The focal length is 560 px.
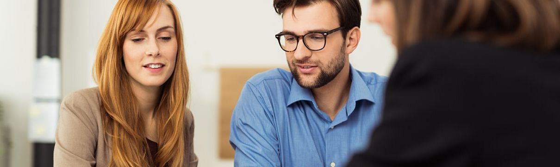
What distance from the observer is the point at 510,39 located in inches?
30.2

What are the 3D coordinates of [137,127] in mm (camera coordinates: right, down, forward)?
(-493, 152, 1926)

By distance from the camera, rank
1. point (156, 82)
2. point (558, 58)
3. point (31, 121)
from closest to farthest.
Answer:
1. point (558, 58)
2. point (156, 82)
3. point (31, 121)

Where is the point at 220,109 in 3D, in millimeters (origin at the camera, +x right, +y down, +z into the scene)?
(-401, 176, 3725)

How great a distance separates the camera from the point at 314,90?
82.3 inches

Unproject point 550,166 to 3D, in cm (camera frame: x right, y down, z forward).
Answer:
(34, 11, 71)

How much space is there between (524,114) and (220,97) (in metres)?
3.10

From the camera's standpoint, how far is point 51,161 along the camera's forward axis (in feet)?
11.9

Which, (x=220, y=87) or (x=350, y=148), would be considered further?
(x=220, y=87)

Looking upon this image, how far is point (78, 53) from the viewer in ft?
12.1

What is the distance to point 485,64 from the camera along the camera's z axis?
710 mm

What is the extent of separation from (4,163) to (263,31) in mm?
1845

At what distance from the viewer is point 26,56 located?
11.8 ft

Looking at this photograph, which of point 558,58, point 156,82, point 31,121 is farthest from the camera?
point 31,121

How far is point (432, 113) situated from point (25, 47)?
3.42m

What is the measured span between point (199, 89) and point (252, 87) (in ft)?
5.78

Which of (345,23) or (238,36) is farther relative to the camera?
(238,36)

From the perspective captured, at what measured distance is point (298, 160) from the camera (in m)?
1.95

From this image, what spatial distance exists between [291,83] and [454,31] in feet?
4.33

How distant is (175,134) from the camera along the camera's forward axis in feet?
6.39

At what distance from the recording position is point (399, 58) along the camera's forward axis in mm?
763

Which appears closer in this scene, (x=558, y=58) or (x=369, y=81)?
(x=558, y=58)

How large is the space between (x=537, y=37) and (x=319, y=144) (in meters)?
1.27
